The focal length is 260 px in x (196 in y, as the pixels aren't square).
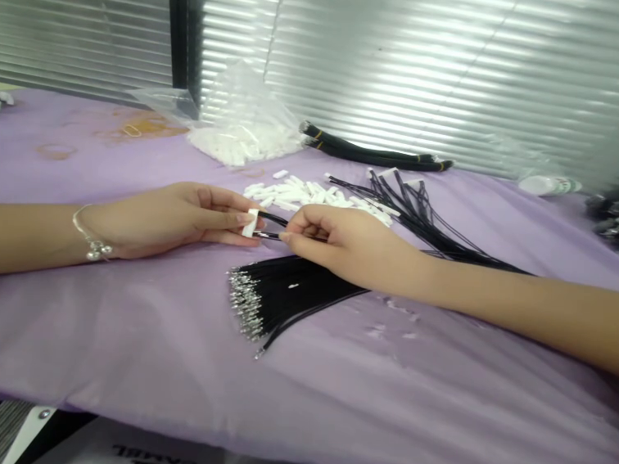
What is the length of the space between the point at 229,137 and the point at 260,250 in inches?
11.82

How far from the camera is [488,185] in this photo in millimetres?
558

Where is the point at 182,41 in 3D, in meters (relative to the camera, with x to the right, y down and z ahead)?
(-0.233, -0.471, 0.406)

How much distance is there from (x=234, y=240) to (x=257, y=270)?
0.139ft

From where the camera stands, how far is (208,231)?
0.710ft

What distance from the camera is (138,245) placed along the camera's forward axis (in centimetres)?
16.1

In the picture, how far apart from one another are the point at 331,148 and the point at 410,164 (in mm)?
183

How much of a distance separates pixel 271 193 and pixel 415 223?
0.607 feet

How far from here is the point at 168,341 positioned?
0.480 ft

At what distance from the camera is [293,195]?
0.325 metres

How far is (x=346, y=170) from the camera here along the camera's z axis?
1.511 feet

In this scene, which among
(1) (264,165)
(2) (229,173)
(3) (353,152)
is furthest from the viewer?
(3) (353,152)

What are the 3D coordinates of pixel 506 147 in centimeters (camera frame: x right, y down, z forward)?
(38.7, -22.7, 56.7)

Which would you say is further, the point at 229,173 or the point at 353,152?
the point at 353,152

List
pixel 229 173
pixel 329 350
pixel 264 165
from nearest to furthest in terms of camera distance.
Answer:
1. pixel 329 350
2. pixel 229 173
3. pixel 264 165

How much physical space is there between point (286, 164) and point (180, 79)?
1.156 ft

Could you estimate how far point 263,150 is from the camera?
1.385ft

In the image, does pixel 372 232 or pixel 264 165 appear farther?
pixel 264 165

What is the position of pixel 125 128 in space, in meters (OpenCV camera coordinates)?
(-0.319, -0.239, 0.386)

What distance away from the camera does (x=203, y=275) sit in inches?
7.47

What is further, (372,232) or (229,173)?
(229,173)

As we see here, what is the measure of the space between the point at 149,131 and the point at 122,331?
453 mm

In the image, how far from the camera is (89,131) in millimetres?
345
